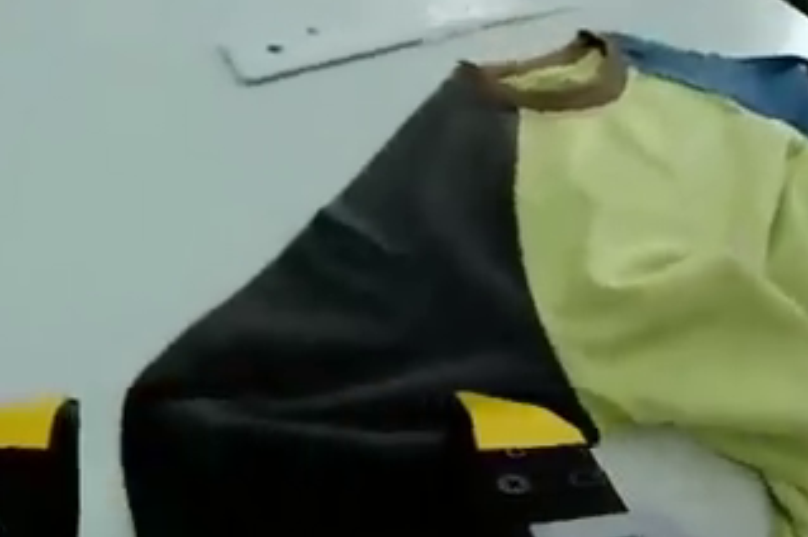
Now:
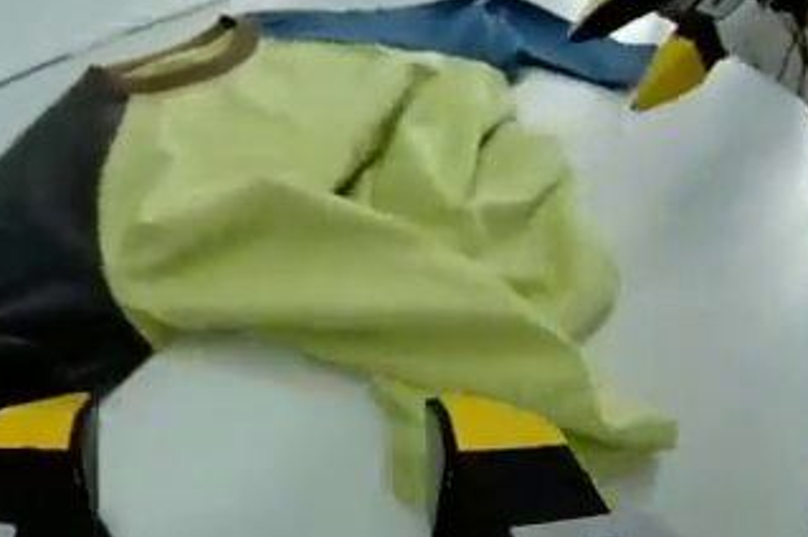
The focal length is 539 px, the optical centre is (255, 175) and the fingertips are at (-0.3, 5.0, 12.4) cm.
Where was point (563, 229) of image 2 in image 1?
out of view
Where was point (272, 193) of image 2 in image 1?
[731, 275]
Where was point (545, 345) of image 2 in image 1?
out of view
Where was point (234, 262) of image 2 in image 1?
[691, 350]
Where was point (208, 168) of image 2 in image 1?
[629, 220]
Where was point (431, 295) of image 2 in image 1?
out of view
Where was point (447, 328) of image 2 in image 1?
out of view
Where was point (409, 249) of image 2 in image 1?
out of view
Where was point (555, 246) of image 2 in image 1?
out of view
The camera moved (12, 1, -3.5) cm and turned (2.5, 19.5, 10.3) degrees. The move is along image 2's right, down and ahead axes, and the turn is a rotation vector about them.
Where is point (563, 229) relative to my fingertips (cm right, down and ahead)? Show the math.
Match in image 1: out of view, so can't triangulate
Depth ≈ 23.8 cm
Right of the camera ≈ 15.5 cm
Down from the camera ≈ 2.7 cm
Offset = (right, down, depth) - fingertips = (15.5, 2.7, 23.8) - (-0.3, 5.0, 12.4) = (15.8, -2.3, 11.4) cm
Is that point where the fingertips would close? no
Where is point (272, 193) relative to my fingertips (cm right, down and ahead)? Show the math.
Match in image 1: (731, 275)
Lens distortion: too large to triangulate
Depth ≈ 22.3 cm
Right of the camera = (x - centre x) * depth / focal length = (272 - 255) * 22.3 / 539 = 0.7 cm
Down from the camera = (y - centre y) * depth / focal length = (193 - 175) * 22.3 / 539 = 0.7 cm
Offset = (right, down, depth) - fingertips = (0.7, 0.7, 22.3) - (-0.3, 5.0, 12.4) = (1.0, -4.3, 9.9) cm
Is that point where the fingertips would close? no
